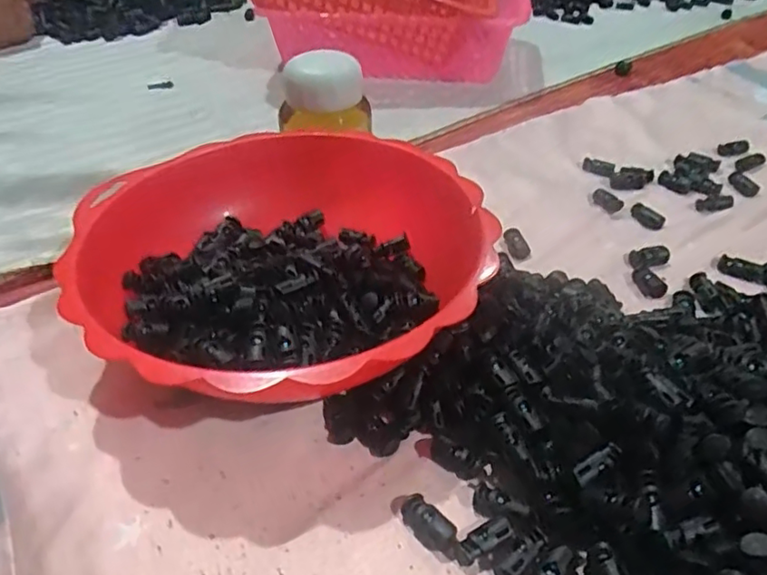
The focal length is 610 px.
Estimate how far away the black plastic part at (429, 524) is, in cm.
28.2
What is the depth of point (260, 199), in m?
0.34
